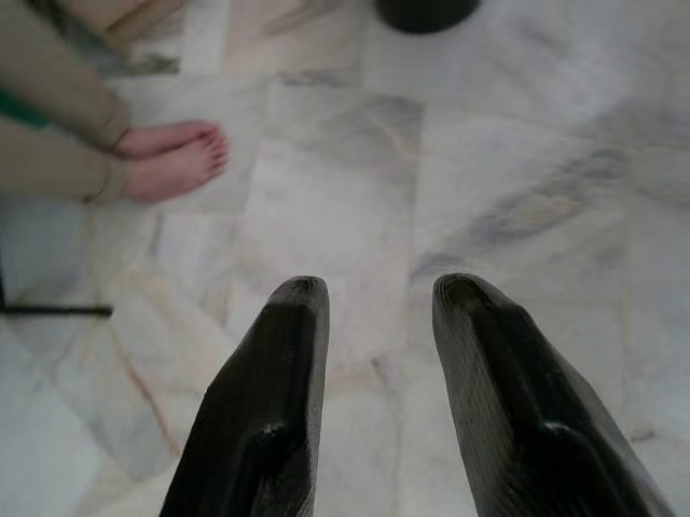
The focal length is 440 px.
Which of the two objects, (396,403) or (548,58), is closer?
(396,403)

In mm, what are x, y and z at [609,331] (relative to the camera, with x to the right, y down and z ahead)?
(387, 106, 641)

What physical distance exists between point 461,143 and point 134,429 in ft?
2.63

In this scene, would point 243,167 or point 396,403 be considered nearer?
point 396,403

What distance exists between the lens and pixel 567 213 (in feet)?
2.39

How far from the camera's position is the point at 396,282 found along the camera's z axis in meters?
0.74

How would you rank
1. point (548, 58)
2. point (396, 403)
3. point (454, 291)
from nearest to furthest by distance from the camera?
point (454, 291)
point (396, 403)
point (548, 58)

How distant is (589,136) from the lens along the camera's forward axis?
78.8 centimetres

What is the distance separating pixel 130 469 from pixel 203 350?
0.827 ft

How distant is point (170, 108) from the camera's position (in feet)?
3.15

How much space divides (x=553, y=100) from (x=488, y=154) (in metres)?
0.17

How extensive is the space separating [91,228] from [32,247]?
0.15 meters

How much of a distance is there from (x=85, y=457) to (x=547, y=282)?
0.89 meters

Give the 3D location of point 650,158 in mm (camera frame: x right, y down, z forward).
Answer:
(541, -179, 775)

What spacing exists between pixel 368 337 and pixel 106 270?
22.41 inches

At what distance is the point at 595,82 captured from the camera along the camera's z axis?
811 mm

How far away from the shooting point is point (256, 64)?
0.93m

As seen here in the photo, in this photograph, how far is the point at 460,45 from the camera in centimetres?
84.1

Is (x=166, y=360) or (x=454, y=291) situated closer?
(x=454, y=291)

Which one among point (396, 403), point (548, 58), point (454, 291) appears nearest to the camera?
point (454, 291)

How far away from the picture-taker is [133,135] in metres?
0.85

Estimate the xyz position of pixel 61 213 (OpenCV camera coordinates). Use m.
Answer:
(-0.630, -0.101, 0.968)

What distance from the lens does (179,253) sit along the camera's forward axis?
86.9 centimetres
